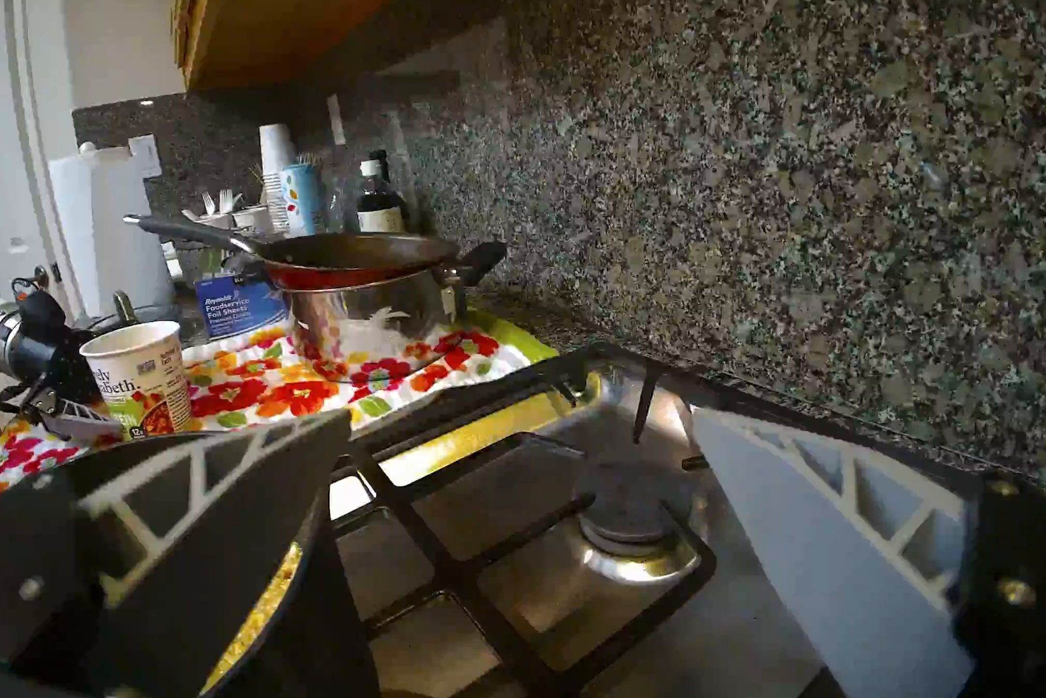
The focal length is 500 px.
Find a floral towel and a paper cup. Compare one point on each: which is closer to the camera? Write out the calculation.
Floral towel: pixel (247, 380), depth ≈ 52.2 cm
Paper cup: pixel (136, 366), depth ≈ 39.9 cm
Compare the depths: 39.9 < 52.2
Answer: paper cup
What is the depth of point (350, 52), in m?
0.978
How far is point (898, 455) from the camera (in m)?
0.262
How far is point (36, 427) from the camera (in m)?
0.441
